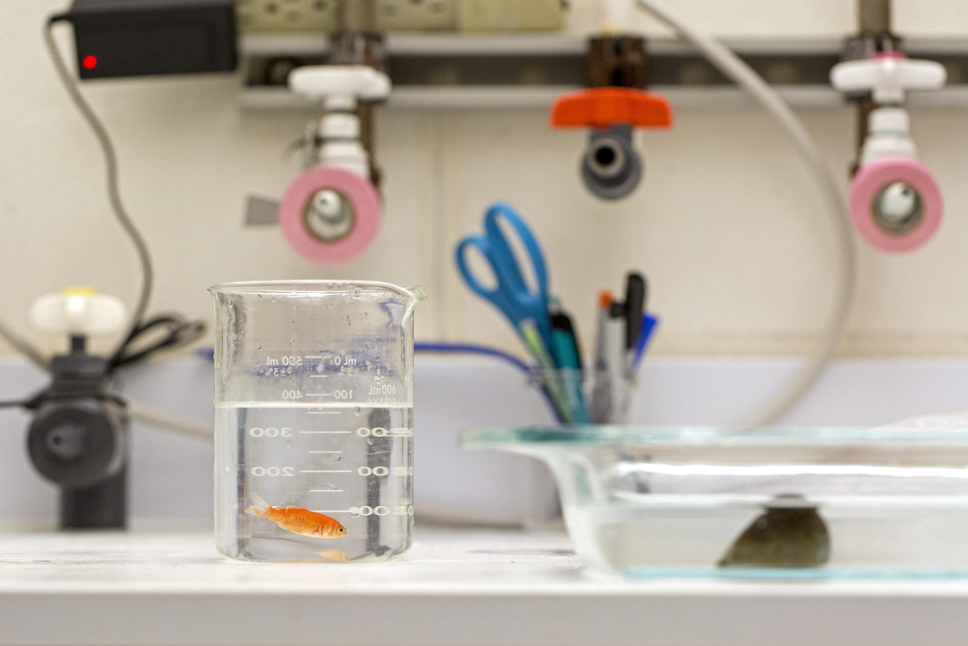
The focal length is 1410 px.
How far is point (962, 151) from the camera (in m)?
1.020
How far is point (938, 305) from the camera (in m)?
1.017
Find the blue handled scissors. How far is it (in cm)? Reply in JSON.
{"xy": [509, 270], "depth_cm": 93.7}
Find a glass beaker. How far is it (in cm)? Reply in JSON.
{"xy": [314, 420], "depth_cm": 65.8}
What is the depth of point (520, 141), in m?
1.025
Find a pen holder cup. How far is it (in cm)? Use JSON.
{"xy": [585, 395], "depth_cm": 90.7}
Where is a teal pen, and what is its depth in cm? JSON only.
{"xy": [570, 372], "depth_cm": 90.4}
